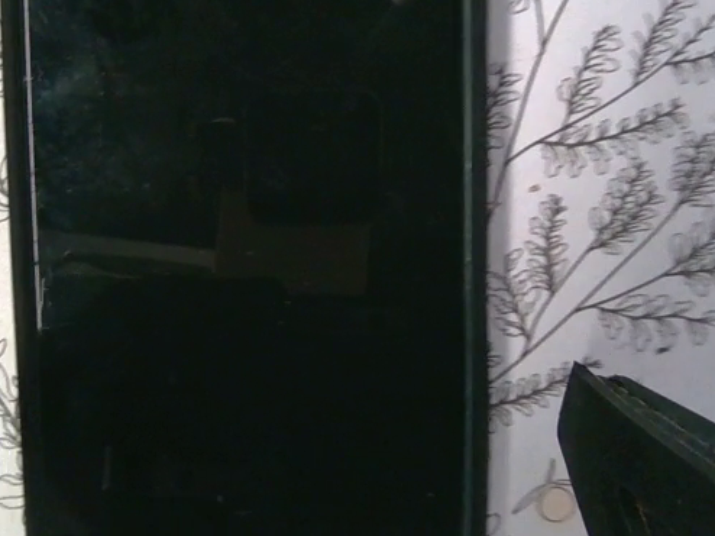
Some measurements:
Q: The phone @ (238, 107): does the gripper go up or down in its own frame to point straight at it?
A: up
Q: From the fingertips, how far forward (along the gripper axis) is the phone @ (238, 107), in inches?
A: about 1.1 in
